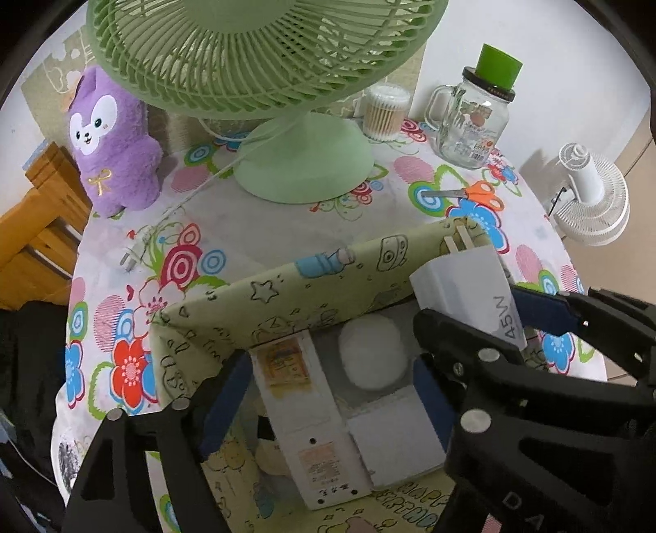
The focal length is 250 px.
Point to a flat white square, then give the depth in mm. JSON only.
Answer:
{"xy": [394, 439], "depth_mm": 124}

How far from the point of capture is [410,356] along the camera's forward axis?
18.2cm

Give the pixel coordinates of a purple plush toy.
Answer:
[111, 144]

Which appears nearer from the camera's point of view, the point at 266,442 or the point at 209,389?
the point at 209,389

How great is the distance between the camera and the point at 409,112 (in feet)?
1.127

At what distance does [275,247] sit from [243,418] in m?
0.155

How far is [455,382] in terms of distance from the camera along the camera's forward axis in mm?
73

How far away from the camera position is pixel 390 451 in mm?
122

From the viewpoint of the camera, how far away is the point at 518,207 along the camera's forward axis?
0.916 ft

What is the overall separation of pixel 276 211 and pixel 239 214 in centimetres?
4.0

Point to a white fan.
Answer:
(591, 197)

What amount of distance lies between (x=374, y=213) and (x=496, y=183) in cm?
22.2

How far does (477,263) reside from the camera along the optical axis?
0.340ft

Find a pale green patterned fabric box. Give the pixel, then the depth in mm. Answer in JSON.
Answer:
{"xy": [287, 287], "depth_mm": 118}

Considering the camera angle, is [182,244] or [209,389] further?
[182,244]

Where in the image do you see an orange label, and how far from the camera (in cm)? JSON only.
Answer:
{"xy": [320, 463], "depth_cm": 12.9}

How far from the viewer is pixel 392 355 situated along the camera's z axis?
0.598 feet

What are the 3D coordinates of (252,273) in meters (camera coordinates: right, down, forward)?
(-0.072, -0.012, 0.223)

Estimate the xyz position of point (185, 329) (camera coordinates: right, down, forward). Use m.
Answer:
(-0.076, 0.023, 0.116)

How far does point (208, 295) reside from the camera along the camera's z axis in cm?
10.9

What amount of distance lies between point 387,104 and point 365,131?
62 mm

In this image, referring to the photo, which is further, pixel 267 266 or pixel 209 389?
pixel 267 266
